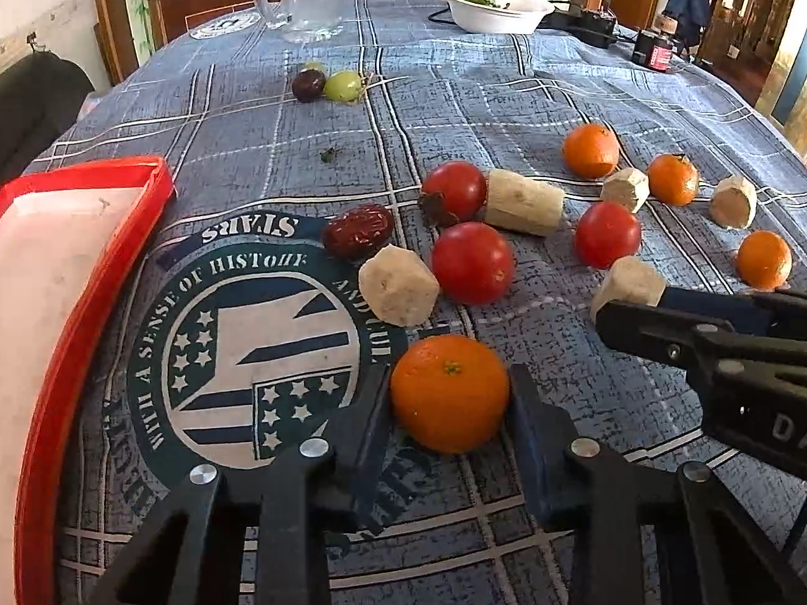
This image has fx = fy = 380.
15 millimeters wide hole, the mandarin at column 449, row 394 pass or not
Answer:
No.
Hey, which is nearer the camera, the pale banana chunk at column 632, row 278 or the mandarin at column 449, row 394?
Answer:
The mandarin.
